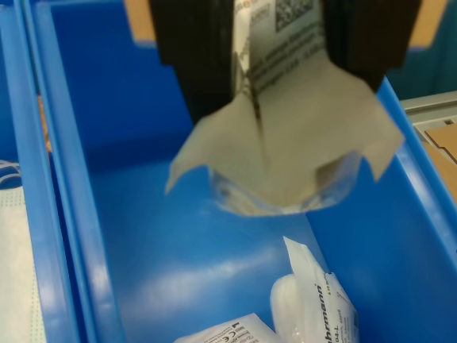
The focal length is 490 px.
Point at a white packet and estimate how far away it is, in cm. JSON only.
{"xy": [311, 294], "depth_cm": 23.9}
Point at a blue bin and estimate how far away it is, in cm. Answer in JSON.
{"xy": [170, 266], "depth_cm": 30.0}
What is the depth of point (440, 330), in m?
0.214
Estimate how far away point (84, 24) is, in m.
0.238
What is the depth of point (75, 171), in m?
0.185
